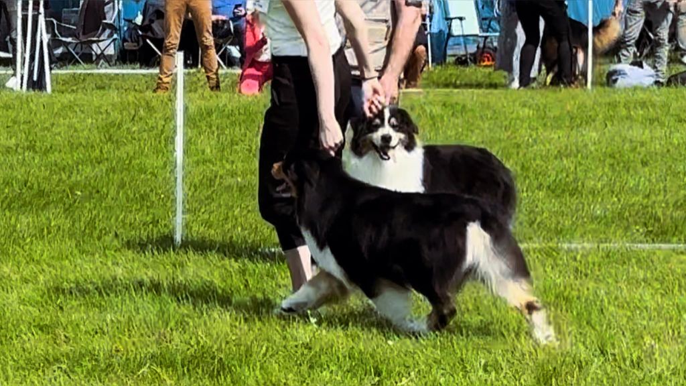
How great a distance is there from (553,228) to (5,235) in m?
3.80

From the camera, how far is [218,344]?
179 inches

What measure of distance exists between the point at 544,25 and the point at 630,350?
338 inches

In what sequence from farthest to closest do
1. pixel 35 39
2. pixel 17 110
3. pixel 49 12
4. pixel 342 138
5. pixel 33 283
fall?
1. pixel 49 12
2. pixel 35 39
3. pixel 17 110
4. pixel 33 283
5. pixel 342 138

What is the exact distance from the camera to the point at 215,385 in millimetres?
4113

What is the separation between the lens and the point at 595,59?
1327cm

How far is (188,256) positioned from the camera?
259 inches

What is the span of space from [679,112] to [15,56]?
27.7ft

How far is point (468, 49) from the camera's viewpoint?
20.6 meters

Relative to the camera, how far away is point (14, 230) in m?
7.31

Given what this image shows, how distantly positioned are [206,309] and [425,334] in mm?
1162

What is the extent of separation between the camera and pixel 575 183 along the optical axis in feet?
28.9

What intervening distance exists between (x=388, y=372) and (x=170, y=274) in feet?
7.31

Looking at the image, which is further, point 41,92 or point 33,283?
point 41,92

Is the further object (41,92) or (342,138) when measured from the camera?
(41,92)

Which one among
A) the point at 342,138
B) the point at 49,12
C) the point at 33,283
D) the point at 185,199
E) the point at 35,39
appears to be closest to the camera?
the point at 342,138

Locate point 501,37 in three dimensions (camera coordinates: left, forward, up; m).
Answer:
(-2.19, 14.63, 2.16)

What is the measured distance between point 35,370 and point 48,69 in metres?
9.96

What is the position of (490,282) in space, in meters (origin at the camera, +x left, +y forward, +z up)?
(-0.61, 4.38, -0.37)

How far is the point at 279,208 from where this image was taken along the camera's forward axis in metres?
5.09

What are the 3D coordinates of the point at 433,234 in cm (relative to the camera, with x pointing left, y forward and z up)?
(-38, 440, -17)

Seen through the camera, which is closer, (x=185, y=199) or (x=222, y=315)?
(x=222, y=315)

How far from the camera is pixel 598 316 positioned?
5074mm
